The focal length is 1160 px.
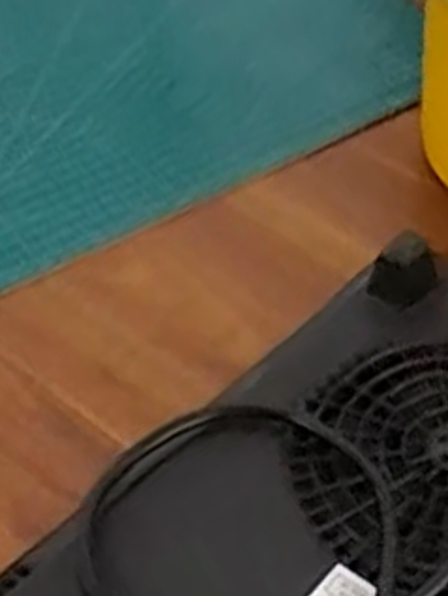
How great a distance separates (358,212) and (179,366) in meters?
0.141

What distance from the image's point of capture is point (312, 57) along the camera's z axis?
2.335 ft

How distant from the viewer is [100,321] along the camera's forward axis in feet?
1.813

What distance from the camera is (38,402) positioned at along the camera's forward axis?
527 mm

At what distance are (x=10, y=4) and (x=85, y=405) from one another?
0.339 meters

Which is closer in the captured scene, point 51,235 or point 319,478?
point 319,478

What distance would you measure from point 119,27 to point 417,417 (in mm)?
382

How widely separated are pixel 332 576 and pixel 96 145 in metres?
0.335

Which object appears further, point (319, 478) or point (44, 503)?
point (44, 503)

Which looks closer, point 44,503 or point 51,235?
point 44,503

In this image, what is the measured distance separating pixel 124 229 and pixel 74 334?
3.69 inches

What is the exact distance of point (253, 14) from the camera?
0.743 meters

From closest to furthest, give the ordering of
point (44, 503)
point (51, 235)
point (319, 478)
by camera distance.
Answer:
point (319, 478)
point (44, 503)
point (51, 235)

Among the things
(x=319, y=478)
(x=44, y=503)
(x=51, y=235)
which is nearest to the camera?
(x=319, y=478)

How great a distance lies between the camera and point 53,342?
547 mm

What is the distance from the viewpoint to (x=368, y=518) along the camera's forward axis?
1.358 feet

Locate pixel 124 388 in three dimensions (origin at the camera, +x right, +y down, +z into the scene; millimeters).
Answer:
(-44, 41, 532)

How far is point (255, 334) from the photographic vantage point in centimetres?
55.5

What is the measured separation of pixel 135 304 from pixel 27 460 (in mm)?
93

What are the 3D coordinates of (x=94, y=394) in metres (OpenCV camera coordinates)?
(-0.058, 0.044, 0.530)

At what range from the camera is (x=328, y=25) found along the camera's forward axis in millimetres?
732

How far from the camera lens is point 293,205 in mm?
611

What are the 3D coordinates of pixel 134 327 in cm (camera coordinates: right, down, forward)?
(-4.1, 1.4, 54.8)
